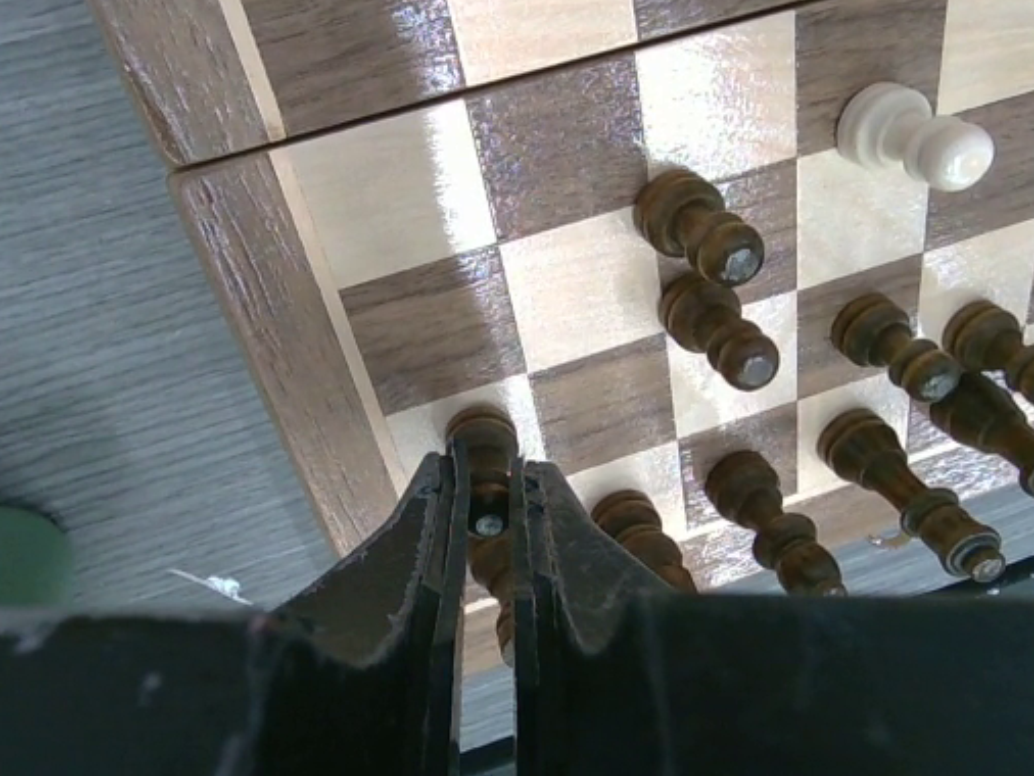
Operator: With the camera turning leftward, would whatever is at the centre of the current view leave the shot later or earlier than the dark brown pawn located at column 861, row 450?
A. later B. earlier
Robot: A
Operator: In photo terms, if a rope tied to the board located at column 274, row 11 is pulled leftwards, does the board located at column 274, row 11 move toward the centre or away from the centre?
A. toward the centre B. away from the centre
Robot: B
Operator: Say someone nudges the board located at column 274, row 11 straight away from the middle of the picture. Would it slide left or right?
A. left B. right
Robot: A
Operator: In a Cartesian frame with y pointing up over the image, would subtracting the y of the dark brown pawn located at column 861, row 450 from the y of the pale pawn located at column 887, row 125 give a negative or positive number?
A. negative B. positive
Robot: B
